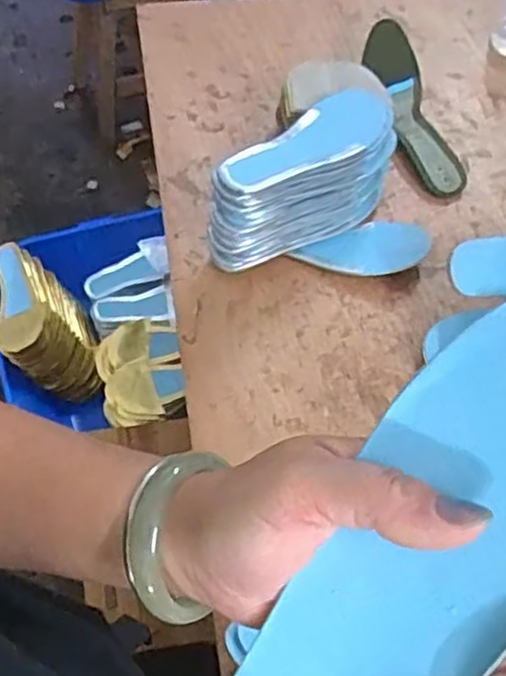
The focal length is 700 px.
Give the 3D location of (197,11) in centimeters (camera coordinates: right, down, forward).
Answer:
(-8.6, -49.3, 111.8)

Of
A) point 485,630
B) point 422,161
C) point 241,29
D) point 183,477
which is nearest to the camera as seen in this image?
point 485,630

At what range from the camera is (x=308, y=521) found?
224 mm

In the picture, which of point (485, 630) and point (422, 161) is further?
point (422, 161)

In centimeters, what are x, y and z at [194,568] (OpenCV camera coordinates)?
(-2.2, 8.7, 25.4)

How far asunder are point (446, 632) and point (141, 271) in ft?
4.605

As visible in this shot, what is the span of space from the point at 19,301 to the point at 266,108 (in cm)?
68.3

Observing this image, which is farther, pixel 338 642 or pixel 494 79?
pixel 494 79

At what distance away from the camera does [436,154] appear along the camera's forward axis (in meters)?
0.982

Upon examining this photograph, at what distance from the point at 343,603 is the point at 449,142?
865 millimetres

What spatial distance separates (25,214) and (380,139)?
1231 mm

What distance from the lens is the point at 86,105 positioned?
1.985m

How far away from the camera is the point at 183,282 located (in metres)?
0.857

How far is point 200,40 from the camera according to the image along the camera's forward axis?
1.067 m

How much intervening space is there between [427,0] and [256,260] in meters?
0.576

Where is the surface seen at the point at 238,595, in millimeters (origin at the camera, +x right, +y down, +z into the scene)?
(-5, 93, 245)

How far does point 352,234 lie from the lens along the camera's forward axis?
886 mm

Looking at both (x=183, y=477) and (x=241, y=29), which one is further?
(x=241, y=29)

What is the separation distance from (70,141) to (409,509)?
6.192 ft

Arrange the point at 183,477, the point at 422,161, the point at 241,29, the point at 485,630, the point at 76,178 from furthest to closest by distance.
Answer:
the point at 76,178
the point at 241,29
the point at 422,161
the point at 183,477
the point at 485,630

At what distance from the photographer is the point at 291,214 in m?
0.822

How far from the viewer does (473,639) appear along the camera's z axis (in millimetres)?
222

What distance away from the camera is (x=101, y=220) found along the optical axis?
1.561 metres
